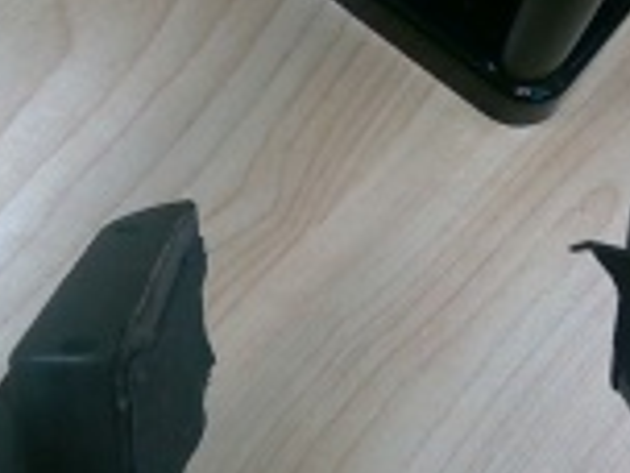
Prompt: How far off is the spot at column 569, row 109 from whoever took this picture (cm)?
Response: 22.0 cm

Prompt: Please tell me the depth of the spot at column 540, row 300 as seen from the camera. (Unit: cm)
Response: 20.4 cm

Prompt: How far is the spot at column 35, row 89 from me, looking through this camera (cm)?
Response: 21.4 cm

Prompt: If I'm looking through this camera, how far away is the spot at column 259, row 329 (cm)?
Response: 19.9 cm

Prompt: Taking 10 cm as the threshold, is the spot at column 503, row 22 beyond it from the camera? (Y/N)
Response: Y

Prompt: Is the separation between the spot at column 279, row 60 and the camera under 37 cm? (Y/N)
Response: Y

